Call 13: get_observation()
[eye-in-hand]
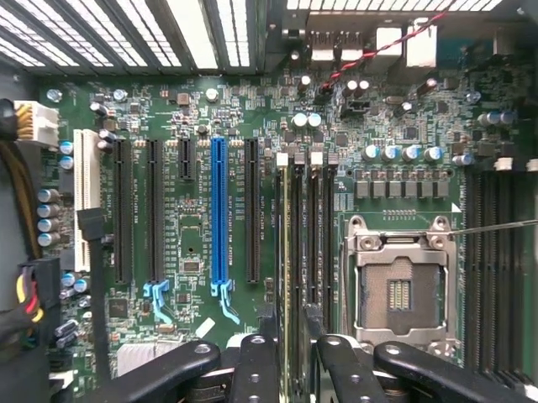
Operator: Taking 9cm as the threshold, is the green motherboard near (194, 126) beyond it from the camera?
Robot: yes
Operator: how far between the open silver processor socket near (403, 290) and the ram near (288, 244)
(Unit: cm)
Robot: about 8.1cm
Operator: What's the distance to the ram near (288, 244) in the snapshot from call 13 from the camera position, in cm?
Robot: about 21.2cm
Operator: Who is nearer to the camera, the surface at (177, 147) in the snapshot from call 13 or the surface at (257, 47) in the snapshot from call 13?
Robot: the surface at (257, 47) in the snapshot from call 13
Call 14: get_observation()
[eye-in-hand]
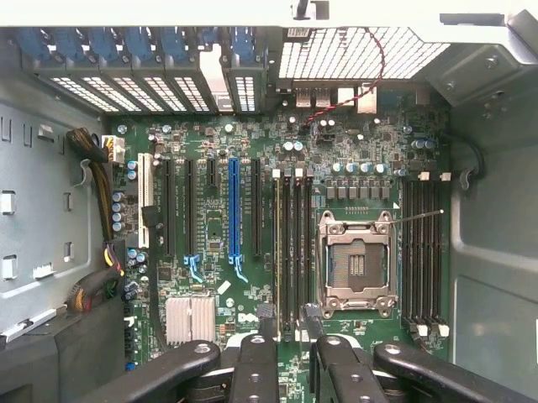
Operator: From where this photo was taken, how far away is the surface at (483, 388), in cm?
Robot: about 8.1cm
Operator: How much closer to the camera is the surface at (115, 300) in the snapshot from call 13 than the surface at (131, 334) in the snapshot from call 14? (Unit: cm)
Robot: 9.6cm
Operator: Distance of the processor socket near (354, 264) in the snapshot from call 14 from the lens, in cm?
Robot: about 31.5cm
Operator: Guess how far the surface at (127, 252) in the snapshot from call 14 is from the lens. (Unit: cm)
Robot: about 30.9cm
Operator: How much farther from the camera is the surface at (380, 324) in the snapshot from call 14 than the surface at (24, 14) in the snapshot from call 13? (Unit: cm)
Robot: 17.6cm
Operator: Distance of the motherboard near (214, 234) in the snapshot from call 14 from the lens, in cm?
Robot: about 31.3cm
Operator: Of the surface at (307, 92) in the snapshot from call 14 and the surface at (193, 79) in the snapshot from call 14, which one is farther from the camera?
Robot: the surface at (307, 92) in the snapshot from call 14
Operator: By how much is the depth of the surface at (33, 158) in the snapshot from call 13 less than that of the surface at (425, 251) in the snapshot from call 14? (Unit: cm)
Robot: 11.4cm
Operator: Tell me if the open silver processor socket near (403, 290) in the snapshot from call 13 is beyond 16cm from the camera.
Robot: yes
